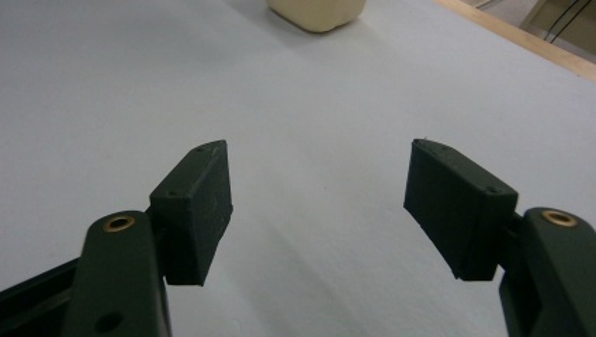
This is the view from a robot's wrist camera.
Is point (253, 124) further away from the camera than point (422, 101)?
nope
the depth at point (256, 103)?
I'd estimate 224 mm.
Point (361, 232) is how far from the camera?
Close to 170 mm.
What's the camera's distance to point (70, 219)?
Looks like 155 mm.
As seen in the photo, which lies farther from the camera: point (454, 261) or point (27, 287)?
Point (454, 261) is the more distant one.
